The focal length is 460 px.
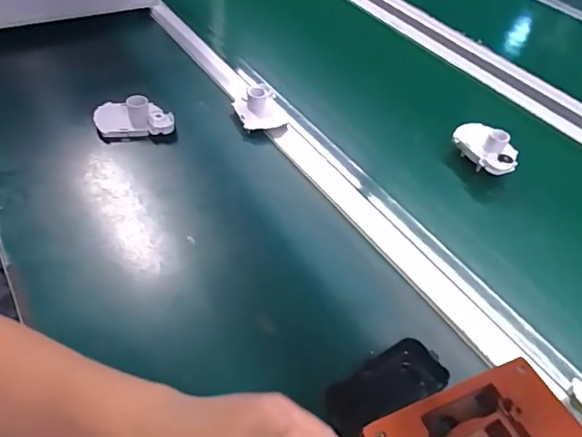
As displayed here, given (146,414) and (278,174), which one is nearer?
(146,414)

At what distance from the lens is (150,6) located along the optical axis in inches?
31.74

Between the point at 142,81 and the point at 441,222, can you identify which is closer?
the point at 142,81

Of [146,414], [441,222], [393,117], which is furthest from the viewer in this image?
[393,117]

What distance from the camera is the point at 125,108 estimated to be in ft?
2.00

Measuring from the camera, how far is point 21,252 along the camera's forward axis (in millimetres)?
478

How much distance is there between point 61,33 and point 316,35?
0.56m

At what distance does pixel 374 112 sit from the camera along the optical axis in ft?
3.51

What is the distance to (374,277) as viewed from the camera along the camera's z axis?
1.731ft

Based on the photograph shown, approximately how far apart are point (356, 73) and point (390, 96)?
100 mm

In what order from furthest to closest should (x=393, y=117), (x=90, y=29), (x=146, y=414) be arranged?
(x=393, y=117)
(x=90, y=29)
(x=146, y=414)

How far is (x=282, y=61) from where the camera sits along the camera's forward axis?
1.17 m

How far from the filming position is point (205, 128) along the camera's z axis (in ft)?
2.10

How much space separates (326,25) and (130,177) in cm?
67.9

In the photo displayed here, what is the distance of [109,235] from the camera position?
493 millimetres

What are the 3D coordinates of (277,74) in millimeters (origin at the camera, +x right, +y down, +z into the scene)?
(-34, -368, 1178)

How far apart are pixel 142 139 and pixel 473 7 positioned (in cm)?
143.2

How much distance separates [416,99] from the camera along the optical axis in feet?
3.21

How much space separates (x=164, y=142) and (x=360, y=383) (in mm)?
392

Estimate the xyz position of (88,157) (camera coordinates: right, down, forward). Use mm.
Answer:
(-270, -81, 613)

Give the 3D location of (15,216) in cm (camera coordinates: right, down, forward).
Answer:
(-29.9, -0.2, 50.0)

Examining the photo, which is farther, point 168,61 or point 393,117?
point 393,117

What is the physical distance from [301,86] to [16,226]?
827 millimetres
